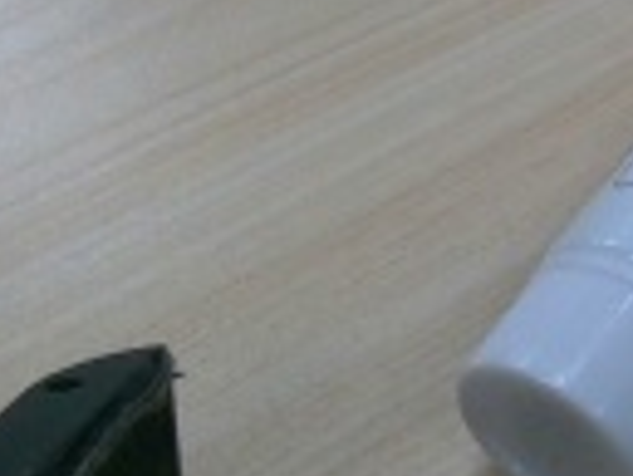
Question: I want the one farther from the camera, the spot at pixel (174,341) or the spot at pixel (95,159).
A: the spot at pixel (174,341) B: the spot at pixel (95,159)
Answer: B

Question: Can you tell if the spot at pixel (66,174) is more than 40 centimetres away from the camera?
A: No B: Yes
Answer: A

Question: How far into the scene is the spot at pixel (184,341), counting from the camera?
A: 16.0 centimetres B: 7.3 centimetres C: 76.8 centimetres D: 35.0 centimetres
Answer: A

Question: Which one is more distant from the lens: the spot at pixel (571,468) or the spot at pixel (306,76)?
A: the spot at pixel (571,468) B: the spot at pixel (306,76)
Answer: B

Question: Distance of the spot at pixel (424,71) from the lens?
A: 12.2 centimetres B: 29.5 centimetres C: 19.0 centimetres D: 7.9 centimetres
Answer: C

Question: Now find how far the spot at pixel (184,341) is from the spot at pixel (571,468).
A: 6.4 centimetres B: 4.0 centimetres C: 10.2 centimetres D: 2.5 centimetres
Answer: A

